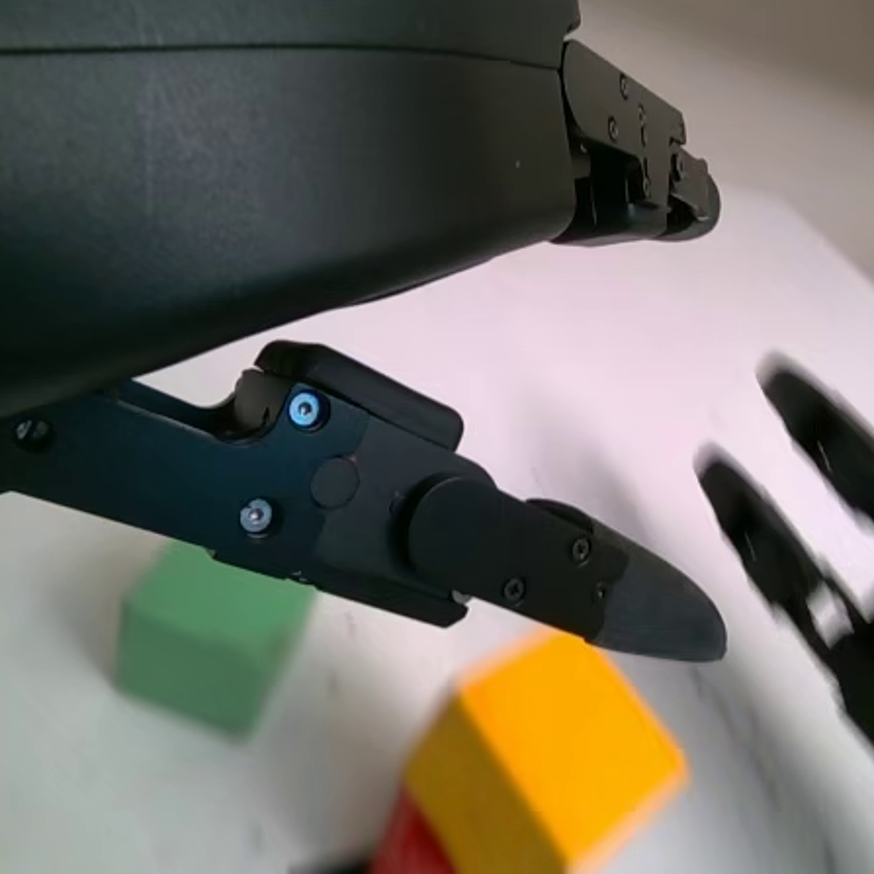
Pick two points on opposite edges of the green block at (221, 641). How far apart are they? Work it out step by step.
Real size ≈ 4.7 cm
Edges: (124, 603), (282, 665)
Size in pixels = √((282 - 124)² + (665 - 603)²) = 170 px
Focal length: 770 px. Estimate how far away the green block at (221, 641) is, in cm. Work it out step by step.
Distance = focal length × real size / size in pixels = 770 × 4.7 / 170 = 21.3 cm
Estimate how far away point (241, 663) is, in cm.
21.7
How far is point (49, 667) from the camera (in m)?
0.239
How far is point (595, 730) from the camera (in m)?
0.181
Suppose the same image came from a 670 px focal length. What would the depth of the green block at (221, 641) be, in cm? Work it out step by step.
Distance = focal length × real size / size in pixels = 670 × 4.7 / 170 = 18.5 cm
